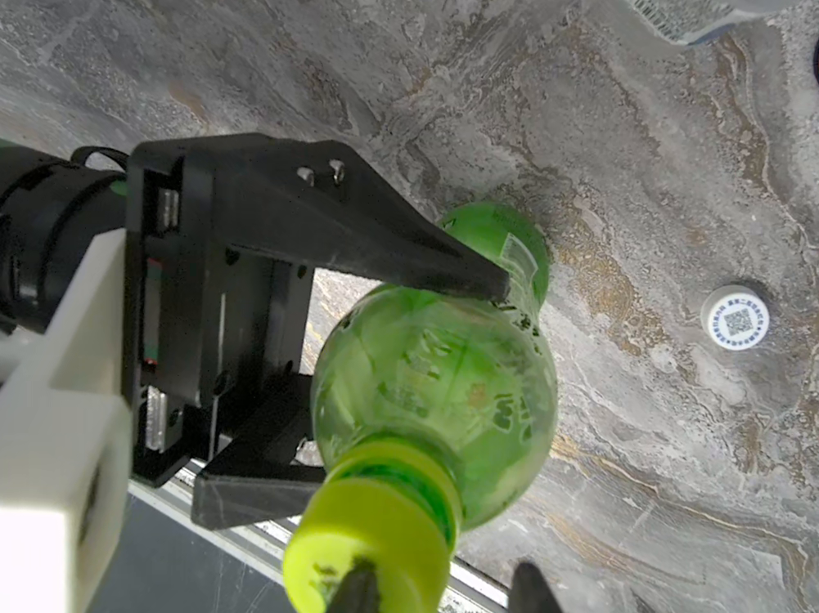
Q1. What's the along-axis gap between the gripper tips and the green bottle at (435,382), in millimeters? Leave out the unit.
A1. 45

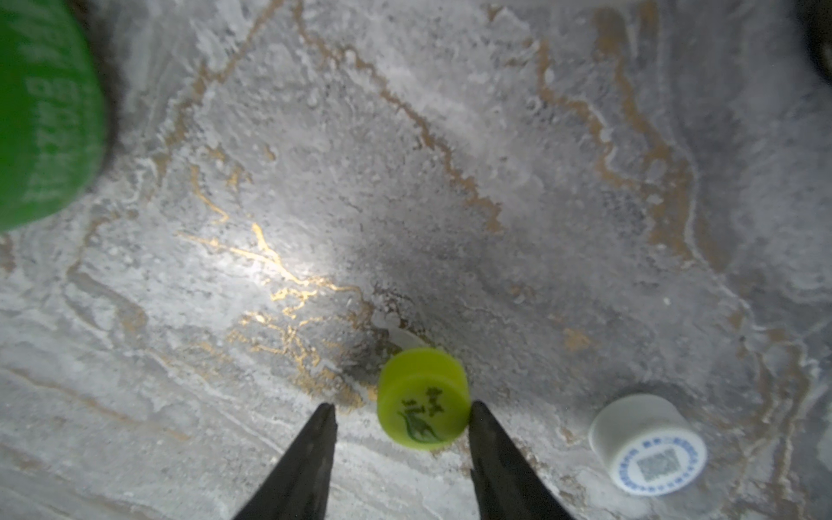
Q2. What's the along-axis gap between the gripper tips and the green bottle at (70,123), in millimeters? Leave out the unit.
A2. 6

